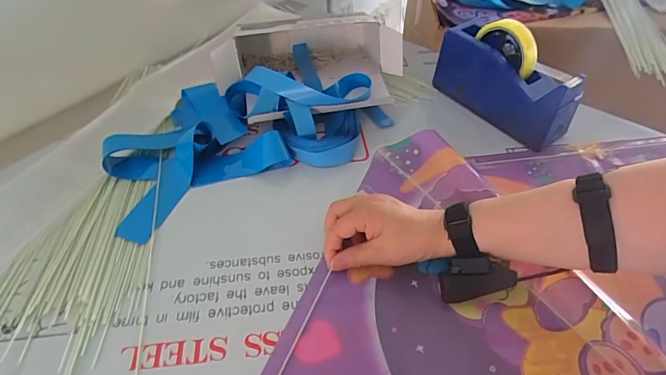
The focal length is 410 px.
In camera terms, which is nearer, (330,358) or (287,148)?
(330,358)

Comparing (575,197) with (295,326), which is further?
(295,326)

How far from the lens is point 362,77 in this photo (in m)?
0.585

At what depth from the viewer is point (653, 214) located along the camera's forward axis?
12.34 inches

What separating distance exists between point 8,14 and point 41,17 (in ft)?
0.138

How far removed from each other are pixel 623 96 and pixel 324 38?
542 mm

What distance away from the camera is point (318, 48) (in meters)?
0.674

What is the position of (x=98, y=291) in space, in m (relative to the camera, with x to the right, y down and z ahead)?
(-0.236, 0.105, 0.421)

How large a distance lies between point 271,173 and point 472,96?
312mm

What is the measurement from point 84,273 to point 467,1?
2.395 feet

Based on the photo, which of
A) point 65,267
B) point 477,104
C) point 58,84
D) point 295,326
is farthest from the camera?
point 58,84

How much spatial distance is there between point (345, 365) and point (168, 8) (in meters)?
0.665

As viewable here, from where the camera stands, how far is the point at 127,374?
37.1 centimetres

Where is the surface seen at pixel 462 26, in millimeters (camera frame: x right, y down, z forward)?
(188, -232, 591)

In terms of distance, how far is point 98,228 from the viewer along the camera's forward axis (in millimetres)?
475

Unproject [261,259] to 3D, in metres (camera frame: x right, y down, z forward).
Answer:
(-0.076, 0.078, 0.448)

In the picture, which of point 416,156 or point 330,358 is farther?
point 416,156

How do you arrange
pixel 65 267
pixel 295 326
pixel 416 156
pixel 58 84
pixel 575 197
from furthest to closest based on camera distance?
1. pixel 58 84
2. pixel 416 156
3. pixel 65 267
4. pixel 295 326
5. pixel 575 197

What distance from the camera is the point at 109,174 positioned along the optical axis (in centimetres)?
51.3

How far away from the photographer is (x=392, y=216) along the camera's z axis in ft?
1.332

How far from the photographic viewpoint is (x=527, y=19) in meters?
0.709

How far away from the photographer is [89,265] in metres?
0.441

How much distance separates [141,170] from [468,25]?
1.612 feet
